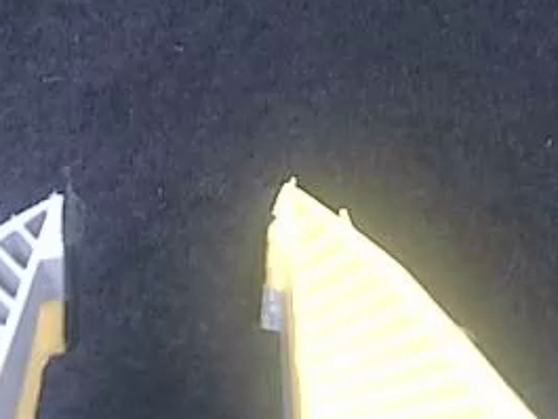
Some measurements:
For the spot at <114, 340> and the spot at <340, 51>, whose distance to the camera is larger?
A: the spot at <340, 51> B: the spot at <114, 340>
A: the spot at <340, 51>
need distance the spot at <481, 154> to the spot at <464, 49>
0.021 meters
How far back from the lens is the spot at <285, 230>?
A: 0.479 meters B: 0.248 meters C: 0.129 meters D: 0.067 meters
C: 0.129 meters
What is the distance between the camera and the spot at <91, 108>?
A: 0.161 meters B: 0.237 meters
A: 0.161 meters
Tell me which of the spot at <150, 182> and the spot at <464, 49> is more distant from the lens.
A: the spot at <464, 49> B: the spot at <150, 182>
A: the spot at <464, 49>
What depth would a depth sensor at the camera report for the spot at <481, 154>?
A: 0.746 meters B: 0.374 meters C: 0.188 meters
C: 0.188 meters
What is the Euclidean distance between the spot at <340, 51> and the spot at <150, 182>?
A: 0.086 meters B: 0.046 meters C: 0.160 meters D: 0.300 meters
B: 0.046 meters
